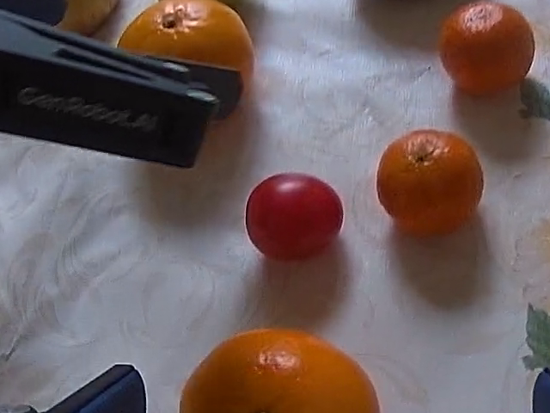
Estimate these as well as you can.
How wide is the cherry tomato, for grasping purposes, in centimetres?
The true width of the cherry tomato is 3.3cm.
Camera distance of the cherry tomato, in centimetres?
The camera sees the cherry tomato at a depth of 20.8cm.
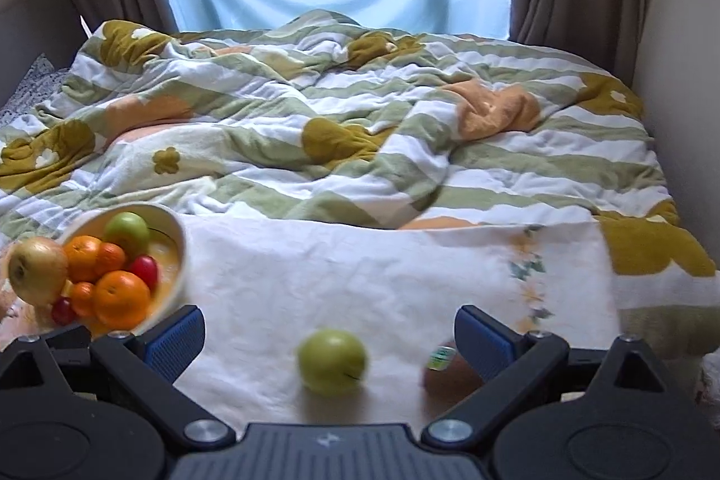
How wide is the loose green apple, for grasping purposes, in centimetres?
The true width of the loose green apple is 5.2cm.
Camera distance of the large yellowish pear-like fruit, in centimetres?
The camera sees the large yellowish pear-like fruit at a depth of 32.3cm.
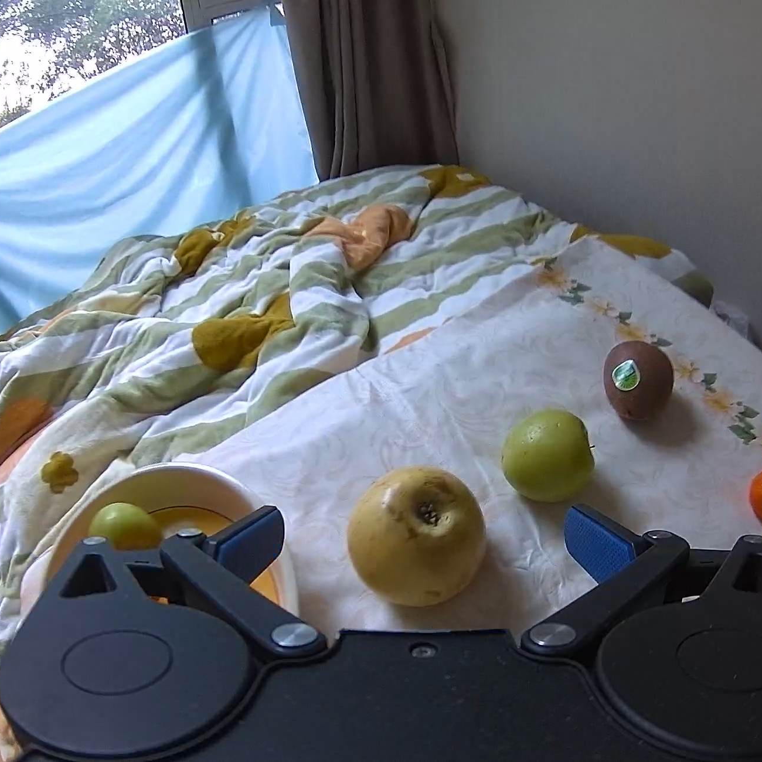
How wide is the green apple at <548, 455>, for grasping purposes, in centimetres?
The true width of the green apple at <548, 455> is 5.1cm.
Camera distance of the yellow apple at <415, 535>, in centimetres?
The camera sees the yellow apple at <415, 535> at a depth of 18.4cm.
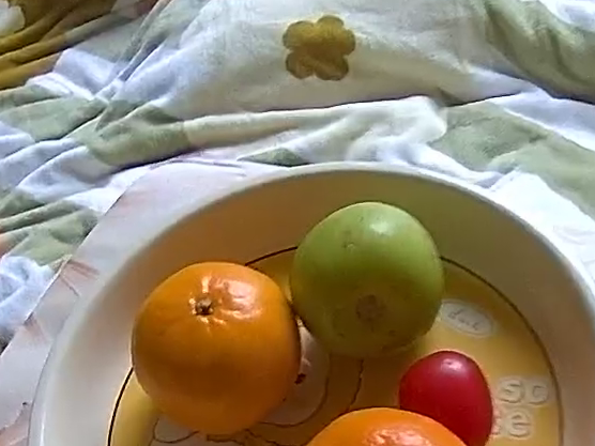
How wide is the green fruit, for grasping purposes, in centimetres?
The true width of the green fruit is 5.1cm.
Camera distance of the green fruit, in centimetres?
The camera sees the green fruit at a depth of 25.2cm.
